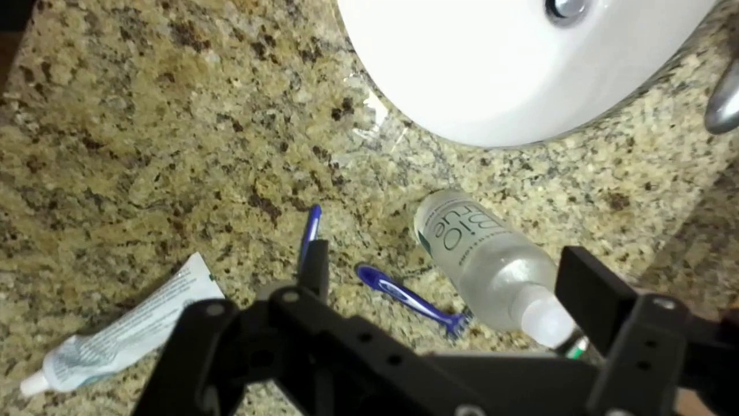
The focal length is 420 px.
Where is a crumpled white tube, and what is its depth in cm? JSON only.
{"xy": [133, 329], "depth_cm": 33.3}
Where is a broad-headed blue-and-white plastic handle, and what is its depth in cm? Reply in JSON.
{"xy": [403, 296], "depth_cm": 38.2}
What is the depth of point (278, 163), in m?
0.334
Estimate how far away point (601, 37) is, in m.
0.386
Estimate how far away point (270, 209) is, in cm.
34.5
